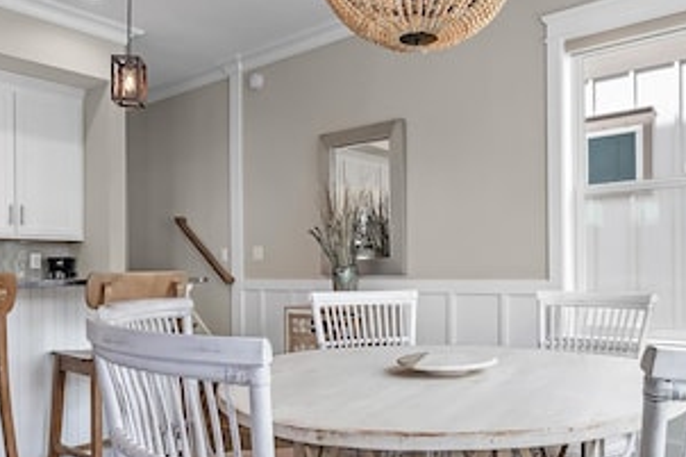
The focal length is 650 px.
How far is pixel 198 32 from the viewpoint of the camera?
15.9 feet

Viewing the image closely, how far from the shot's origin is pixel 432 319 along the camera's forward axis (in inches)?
157

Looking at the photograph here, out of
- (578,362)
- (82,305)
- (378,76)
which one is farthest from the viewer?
(378,76)

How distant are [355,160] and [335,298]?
1986 mm

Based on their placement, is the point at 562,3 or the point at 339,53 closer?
the point at 562,3

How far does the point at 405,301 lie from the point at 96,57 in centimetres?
311

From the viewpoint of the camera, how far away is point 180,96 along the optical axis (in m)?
5.98

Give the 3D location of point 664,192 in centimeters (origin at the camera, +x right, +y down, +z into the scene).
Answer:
(161, -18, 316)

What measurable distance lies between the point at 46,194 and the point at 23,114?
1.86ft

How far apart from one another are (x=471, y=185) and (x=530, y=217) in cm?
44

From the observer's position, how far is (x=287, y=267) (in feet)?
16.3

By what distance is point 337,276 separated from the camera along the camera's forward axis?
167 inches

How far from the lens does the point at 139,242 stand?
6475 mm

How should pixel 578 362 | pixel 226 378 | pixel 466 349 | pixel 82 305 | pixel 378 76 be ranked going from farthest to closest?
pixel 378 76
pixel 82 305
pixel 466 349
pixel 578 362
pixel 226 378

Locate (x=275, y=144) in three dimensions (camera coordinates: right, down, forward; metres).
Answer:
(-0.50, -0.65, 5.07)

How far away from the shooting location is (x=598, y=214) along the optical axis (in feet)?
11.1

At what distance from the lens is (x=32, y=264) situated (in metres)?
5.04

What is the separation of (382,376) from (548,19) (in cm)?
250

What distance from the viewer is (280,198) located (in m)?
5.04

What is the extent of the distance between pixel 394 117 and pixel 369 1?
2.41 metres

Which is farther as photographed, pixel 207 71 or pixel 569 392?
pixel 207 71

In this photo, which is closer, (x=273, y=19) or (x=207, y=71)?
(x=273, y=19)

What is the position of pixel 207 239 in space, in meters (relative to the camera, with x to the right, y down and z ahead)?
(-1.14, 0.09, 5.67)
